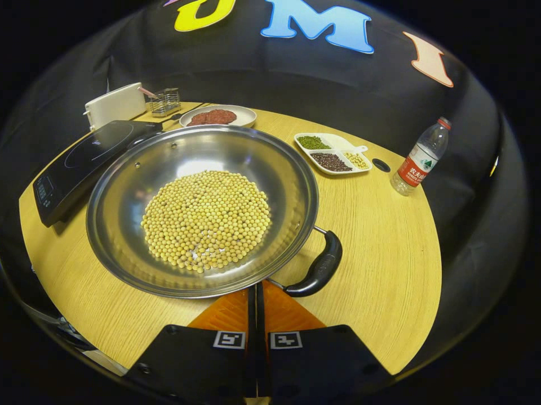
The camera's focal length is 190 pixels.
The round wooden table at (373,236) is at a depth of 9.8 inches.
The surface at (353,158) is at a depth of 15.2 inches.
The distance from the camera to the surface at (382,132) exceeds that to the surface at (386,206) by 7.2 inches.
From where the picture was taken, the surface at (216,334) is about 2.4 inches away.
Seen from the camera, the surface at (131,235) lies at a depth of 6.5 inches.
